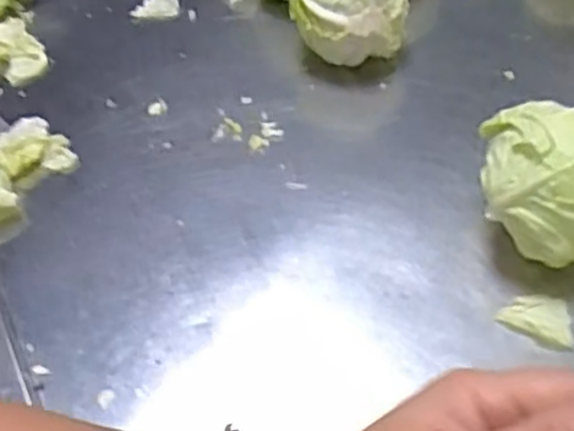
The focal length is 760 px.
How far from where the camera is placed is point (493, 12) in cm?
88.9

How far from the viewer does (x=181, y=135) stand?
77.7 centimetres

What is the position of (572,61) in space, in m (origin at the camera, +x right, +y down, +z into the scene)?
(0.300, -0.162, 0.807)

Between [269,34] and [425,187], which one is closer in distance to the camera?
[425,187]

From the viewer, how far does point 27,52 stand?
0.873 m

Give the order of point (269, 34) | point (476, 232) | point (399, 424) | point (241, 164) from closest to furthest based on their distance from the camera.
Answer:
1. point (399, 424)
2. point (476, 232)
3. point (241, 164)
4. point (269, 34)

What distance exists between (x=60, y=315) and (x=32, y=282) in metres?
0.047

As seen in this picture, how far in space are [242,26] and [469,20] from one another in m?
0.267

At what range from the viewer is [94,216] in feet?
2.348

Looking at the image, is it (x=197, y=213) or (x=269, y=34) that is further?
(x=269, y=34)

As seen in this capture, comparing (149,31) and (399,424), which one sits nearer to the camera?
(399,424)

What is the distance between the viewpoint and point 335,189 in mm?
722

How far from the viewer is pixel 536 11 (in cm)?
88.7

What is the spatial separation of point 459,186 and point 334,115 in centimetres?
16.5

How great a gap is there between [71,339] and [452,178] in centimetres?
36.9

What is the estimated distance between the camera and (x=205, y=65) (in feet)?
2.821

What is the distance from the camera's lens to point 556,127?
57.9cm

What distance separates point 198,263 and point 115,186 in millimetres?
130

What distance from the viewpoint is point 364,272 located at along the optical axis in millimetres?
655

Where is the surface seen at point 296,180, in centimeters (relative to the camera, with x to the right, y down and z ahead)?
(0.9, -3.3, 72.9)

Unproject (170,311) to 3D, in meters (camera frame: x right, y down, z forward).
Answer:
(-0.098, 0.081, 0.641)

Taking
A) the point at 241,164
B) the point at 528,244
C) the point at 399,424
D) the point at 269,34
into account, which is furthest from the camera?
the point at 269,34

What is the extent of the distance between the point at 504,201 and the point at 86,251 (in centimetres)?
36.6
